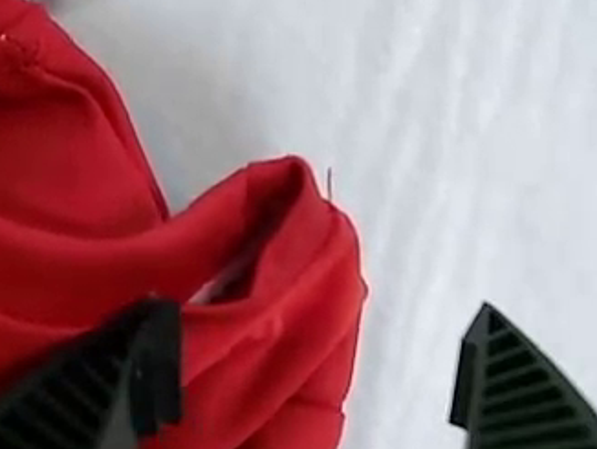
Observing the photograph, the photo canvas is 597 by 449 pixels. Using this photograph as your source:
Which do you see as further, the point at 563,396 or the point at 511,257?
the point at 511,257

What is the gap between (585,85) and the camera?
0.590 feet

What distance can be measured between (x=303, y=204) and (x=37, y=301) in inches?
1.75

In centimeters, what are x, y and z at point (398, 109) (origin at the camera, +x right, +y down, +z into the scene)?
(2.1, -2.5, 18.1)

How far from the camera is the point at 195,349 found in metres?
0.127

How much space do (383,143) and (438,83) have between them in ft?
0.056

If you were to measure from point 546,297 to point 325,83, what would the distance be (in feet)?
0.224

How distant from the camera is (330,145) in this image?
0.184 metres

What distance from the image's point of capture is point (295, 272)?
13.7 centimetres

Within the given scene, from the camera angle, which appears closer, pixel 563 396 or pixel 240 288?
pixel 563 396

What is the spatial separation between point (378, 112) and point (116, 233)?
65mm

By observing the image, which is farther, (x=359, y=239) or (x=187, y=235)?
(x=359, y=239)

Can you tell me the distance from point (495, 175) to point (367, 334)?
45 millimetres

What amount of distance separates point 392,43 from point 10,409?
11.4 centimetres

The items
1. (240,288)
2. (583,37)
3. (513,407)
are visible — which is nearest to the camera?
(513,407)

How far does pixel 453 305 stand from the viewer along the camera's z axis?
19.1cm

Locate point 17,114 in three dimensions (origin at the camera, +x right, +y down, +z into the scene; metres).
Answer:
(-0.053, -0.021, 0.153)

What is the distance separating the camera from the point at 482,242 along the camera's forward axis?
188 millimetres

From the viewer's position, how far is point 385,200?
0.610 feet

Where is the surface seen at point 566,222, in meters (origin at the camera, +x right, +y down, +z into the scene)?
(0.058, 0.000, 0.186)

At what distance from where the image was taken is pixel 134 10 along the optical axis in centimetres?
17.8

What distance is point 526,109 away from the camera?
7.13 inches

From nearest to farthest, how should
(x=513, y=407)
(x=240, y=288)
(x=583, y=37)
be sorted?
(x=513, y=407) → (x=240, y=288) → (x=583, y=37)
